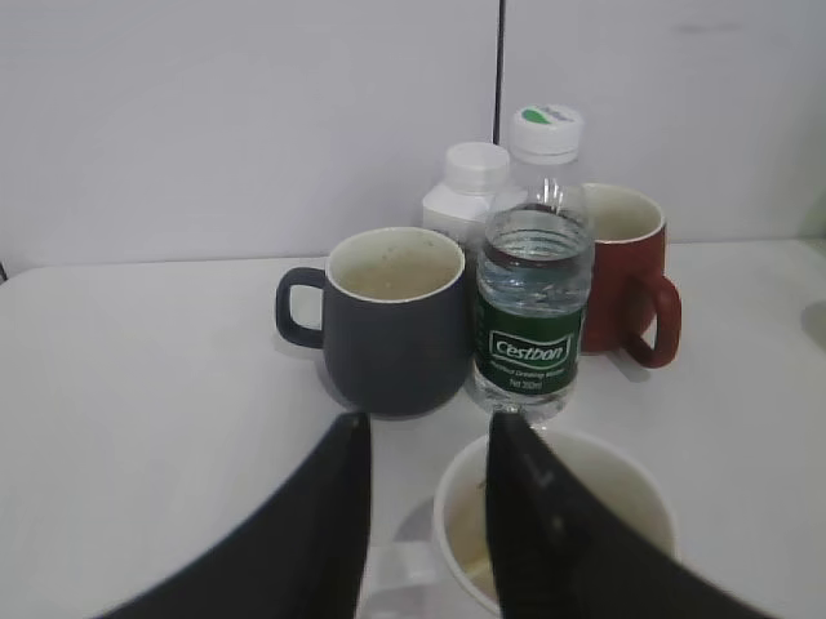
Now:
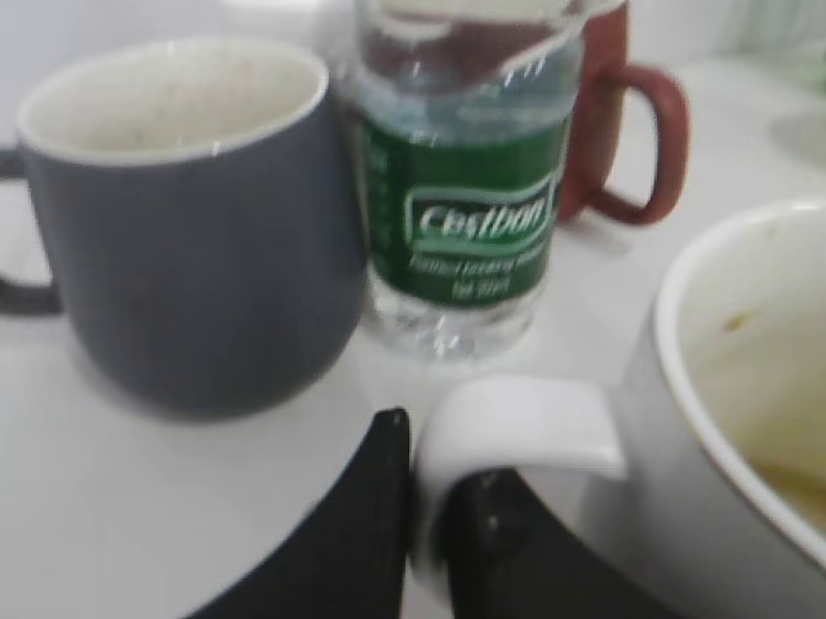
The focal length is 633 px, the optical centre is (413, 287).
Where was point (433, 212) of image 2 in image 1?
[502, 342]
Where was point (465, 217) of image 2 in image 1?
[517, 348]
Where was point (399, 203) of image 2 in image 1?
[487, 334]
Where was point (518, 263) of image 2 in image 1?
[546, 376]
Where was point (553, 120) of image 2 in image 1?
[568, 311]
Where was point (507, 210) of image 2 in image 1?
[540, 349]
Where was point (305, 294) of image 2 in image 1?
[433, 368]
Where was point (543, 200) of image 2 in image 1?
[562, 348]
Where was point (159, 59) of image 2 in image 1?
[390, 234]
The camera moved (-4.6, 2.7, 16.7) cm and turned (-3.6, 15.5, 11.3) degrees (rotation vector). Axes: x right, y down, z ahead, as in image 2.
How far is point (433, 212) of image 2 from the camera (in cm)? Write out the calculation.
Same point in image 1: (502, 342)
Lens distortion: small
Without the rotation = (502, 342) rotated by (3.6, -15.5, -11.3) degrees = (336, 301)
Disparity in x = 336 - 433 = -97 px
Pixels from centre = 336 - 413 = -77 px
Depth = (focal length · move right - pixels from centre · move ahead) / disparity = (633 · (-4.6) - (-77) · 16.7) / (-97) = (-2911.8 - (-1285.9)) / (-97) = -1625.9 / (-97) = 16.8 cm
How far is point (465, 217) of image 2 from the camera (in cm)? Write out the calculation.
Same point in image 1: (517, 348)
Lens distortion: small
Without the rotation = (517, 348) rotated by (3.6, -15.5, -11.3) degrees = (351, 303)
Disparity in x = 351 - 465 = -114 px
Pixels from centre = 351 - 413 = -62 px
Depth = (focal length · move right - pixels from centre · move ahead) / disparity = (633 · (-4.6) - (-62) · 16.7) / (-114) = (-2911.8 - (-1035.4)) / (-114) = -1876.4 / (-114) = 16.5 cm
